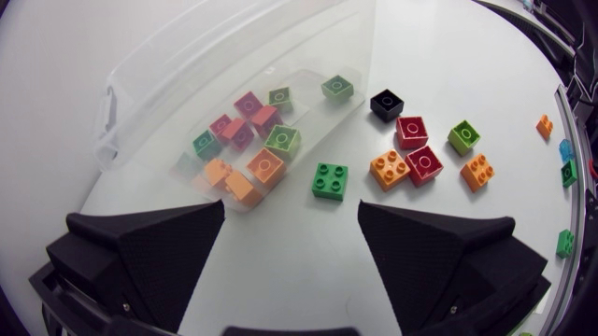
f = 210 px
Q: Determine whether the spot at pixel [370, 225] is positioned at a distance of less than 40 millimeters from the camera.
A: Nope
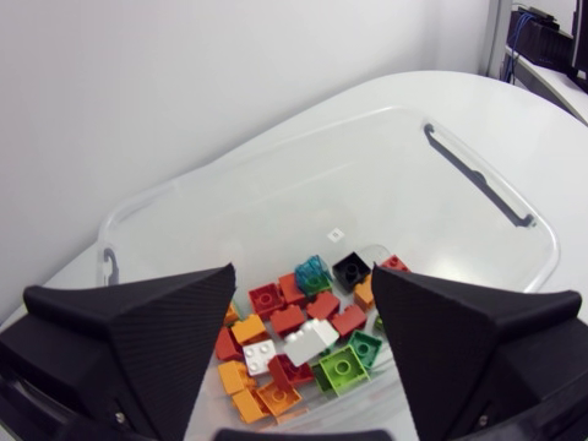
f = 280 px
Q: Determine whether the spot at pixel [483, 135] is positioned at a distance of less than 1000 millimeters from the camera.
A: Yep
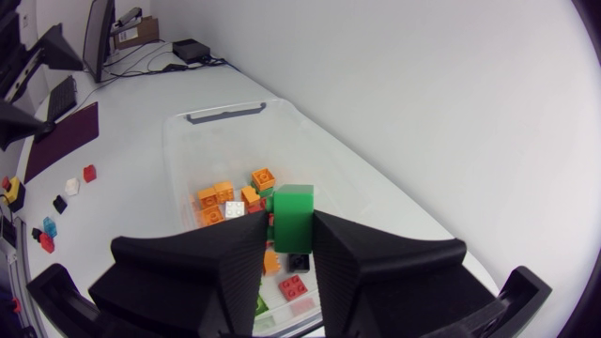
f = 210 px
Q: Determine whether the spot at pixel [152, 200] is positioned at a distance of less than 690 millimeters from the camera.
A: Yep
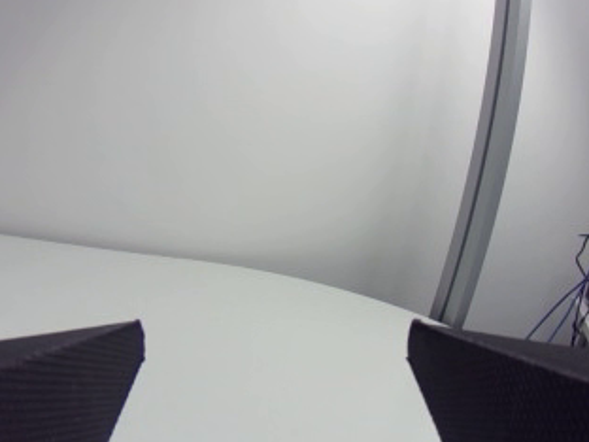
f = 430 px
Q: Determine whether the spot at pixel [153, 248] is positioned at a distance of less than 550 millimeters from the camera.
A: Nope
